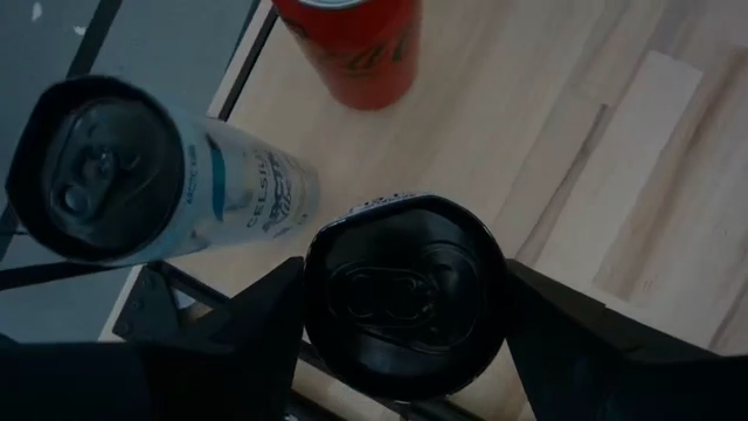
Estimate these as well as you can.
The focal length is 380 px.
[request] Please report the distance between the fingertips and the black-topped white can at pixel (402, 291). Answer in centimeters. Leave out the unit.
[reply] 1.2
